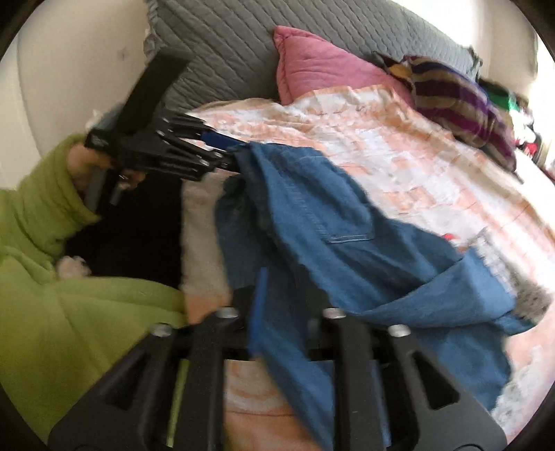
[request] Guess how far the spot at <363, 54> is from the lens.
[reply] 611mm
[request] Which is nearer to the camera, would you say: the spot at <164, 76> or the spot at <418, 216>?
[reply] the spot at <164, 76>
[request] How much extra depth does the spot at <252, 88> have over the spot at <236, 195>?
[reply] 344mm
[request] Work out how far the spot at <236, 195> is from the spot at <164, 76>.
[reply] 152mm
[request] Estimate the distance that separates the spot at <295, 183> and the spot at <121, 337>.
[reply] 220mm
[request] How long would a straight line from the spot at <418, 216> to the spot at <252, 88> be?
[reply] 598mm
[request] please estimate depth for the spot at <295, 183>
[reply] 200mm
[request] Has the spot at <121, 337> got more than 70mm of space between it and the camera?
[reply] yes
